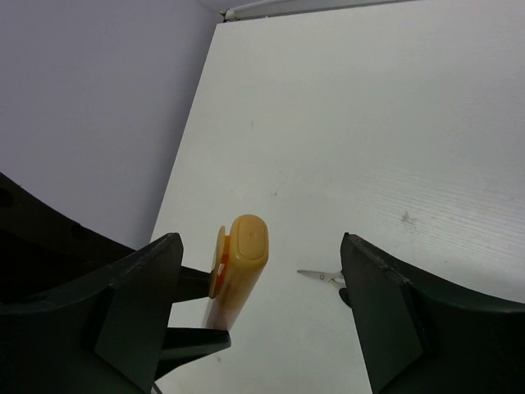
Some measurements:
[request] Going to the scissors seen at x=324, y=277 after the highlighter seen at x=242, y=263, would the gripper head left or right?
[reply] right
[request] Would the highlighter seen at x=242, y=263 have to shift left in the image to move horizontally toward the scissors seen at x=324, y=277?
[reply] no
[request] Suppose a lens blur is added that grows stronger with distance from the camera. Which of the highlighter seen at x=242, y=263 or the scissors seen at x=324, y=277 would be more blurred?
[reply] the scissors
